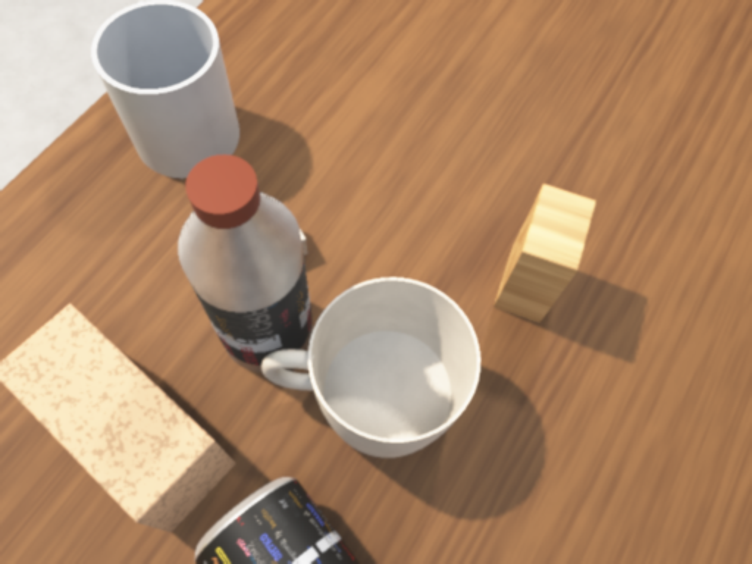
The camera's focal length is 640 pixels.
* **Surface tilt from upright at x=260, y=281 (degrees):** 27
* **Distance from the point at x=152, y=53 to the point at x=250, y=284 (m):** 0.249
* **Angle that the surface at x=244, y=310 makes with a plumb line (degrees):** 0
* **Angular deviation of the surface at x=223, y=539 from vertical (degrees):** 67
